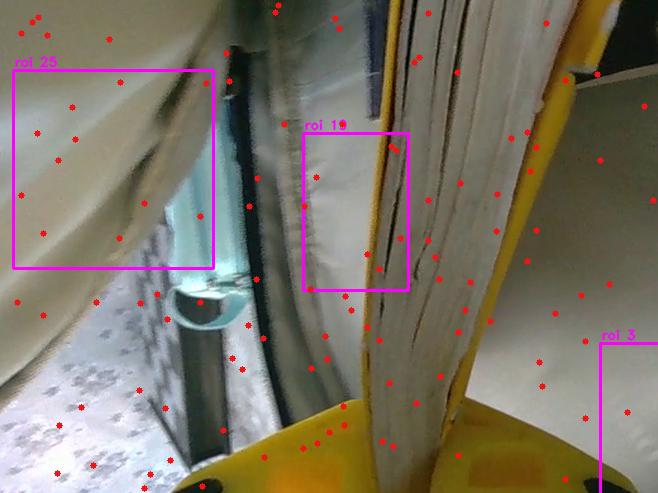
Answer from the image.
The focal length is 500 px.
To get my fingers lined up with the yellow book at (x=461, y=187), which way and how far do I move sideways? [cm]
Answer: Right by 0.7 cm.
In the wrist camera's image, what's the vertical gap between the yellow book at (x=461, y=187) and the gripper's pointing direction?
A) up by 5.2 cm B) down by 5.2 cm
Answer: A
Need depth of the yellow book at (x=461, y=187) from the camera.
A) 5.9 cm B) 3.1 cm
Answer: A
